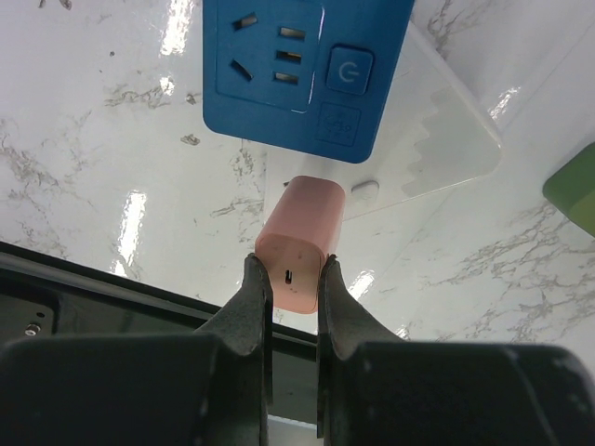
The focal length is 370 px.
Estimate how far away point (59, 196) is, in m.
0.243
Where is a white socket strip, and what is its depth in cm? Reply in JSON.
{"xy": [437, 139], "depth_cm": 17.3}
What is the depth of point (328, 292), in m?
0.106
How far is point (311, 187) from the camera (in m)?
0.154
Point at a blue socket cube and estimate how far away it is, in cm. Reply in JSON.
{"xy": [302, 70], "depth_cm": 10.9}
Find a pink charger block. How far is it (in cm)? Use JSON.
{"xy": [299, 243], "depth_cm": 12.9}
